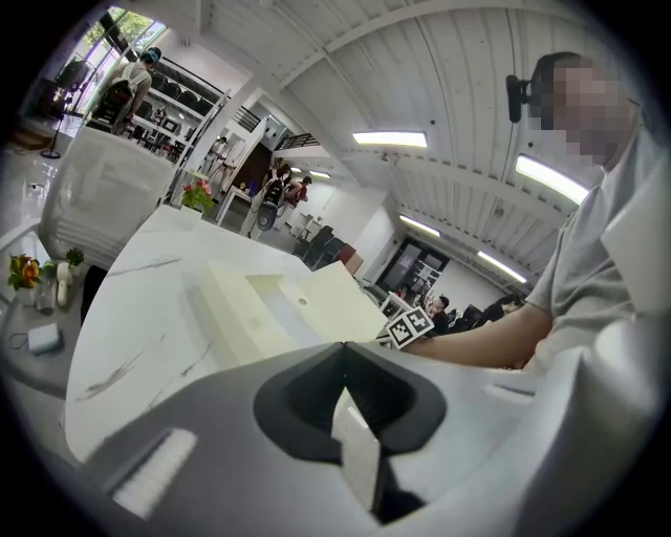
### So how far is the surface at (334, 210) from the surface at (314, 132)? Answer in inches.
They're about 87.6 inches apart.

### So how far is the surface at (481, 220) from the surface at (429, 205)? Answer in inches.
They're about 49.9 inches apart.

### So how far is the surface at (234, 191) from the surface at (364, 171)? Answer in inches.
They're about 124.7 inches apart.

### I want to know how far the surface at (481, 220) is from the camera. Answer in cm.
241.3 centimeters or so.

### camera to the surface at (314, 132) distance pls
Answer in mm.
Somewhere near 2810 millimeters.

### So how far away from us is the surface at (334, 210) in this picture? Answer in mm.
Estimated at 4630 millimeters.

